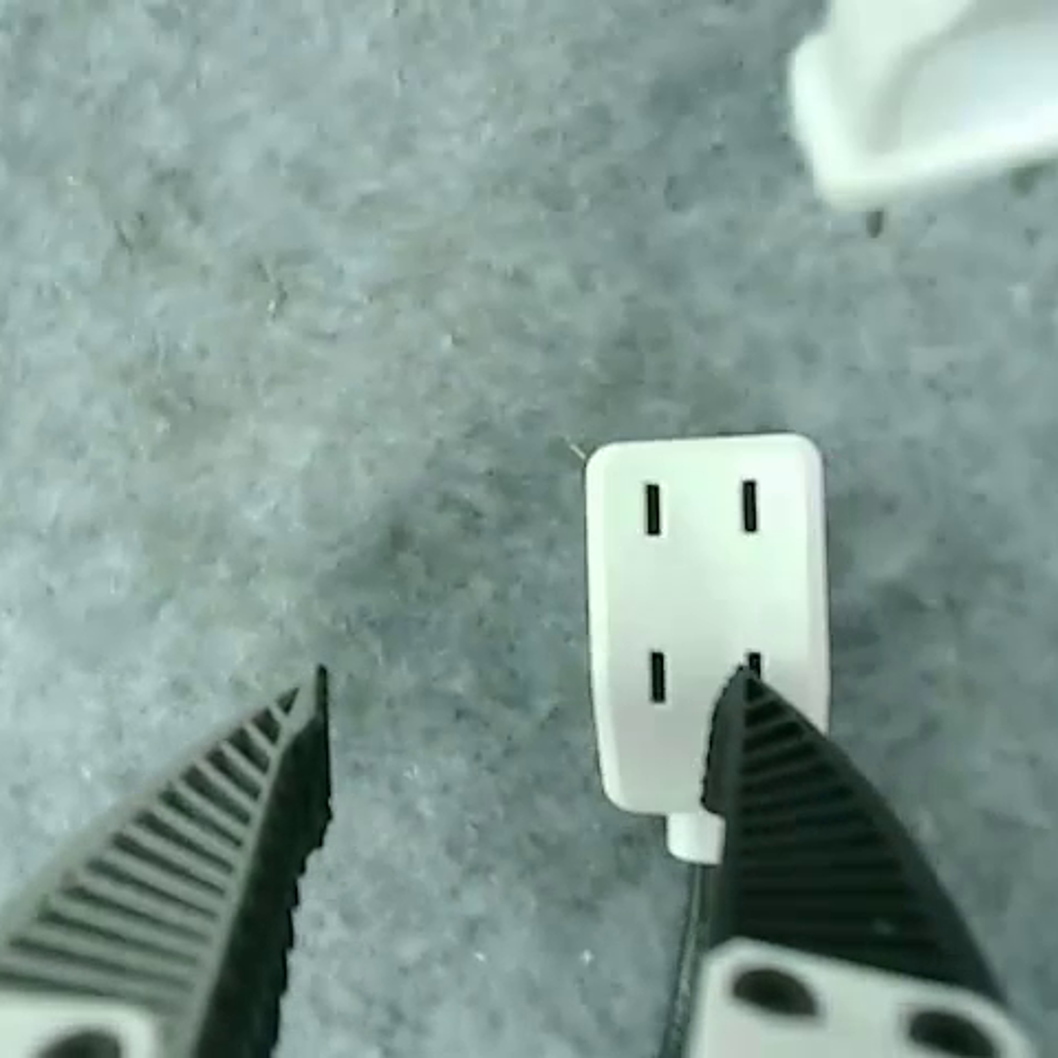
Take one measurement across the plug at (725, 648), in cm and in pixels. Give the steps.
Actual size ~ 2.9 cm
Opposite edges: (592, 654), (828, 645)
Size in pixels = sqrt((828 - 592)**2 + (654 - 645)**2) = 236 px
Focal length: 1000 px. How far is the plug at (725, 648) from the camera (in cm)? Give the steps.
Distance = focal length * actual size / size in pixels = 1000 * 2.9 / 236 = 12.3 cm
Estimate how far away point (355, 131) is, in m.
0.147
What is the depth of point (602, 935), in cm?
13.2
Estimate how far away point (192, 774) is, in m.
0.102
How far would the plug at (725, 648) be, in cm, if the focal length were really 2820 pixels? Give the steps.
Distance = focal length * actual size / size in pixels = 2820 * 2.9 / 236 = 34.7 cm
